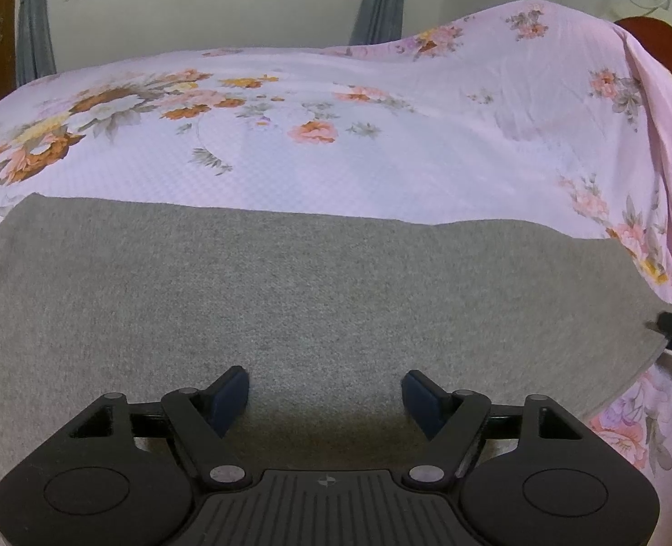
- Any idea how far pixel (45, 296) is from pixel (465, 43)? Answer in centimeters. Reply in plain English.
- The distance separating pixel (45, 296) and pixel (465, 43) is roughly 89.2 cm.
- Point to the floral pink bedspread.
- (372, 161)
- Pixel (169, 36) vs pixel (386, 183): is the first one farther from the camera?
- yes
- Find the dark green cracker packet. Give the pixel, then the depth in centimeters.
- No dark green cracker packet in view, so I can't say.
